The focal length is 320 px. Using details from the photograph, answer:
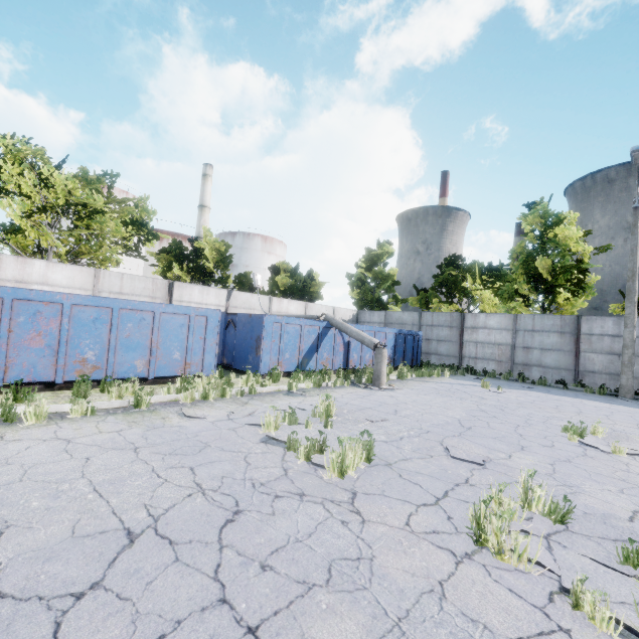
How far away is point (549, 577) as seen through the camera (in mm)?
2758

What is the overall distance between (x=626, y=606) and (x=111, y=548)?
13.3ft

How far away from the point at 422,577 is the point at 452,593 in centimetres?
24

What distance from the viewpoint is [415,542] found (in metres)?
3.07

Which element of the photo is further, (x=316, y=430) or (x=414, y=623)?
(x=316, y=430)

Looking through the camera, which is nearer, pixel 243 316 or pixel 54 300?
pixel 54 300

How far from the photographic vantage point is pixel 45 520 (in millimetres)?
2946

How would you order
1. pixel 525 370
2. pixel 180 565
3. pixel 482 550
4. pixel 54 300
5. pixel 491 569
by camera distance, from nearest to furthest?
pixel 180 565, pixel 491 569, pixel 482 550, pixel 54 300, pixel 525 370

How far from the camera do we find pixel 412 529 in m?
3.27

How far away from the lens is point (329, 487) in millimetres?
4007

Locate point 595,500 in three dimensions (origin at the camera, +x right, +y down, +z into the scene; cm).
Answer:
(363, 239, 424)

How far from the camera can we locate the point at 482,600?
2450 millimetres

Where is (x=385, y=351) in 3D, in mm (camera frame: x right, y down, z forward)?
(2453, 1201, 11908)

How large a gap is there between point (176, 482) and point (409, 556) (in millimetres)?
2681

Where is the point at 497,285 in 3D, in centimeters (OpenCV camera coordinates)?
(1335, -255, 2419)

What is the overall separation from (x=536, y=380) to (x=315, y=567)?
17893 millimetres

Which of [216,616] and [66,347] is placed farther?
[66,347]

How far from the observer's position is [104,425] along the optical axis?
555 cm

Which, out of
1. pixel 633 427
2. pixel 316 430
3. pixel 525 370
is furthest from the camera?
pixel 525 370

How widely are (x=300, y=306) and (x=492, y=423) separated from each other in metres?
15.6

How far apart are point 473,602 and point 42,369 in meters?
8.89

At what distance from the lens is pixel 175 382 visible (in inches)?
374

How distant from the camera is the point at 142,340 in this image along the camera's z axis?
28.5ft
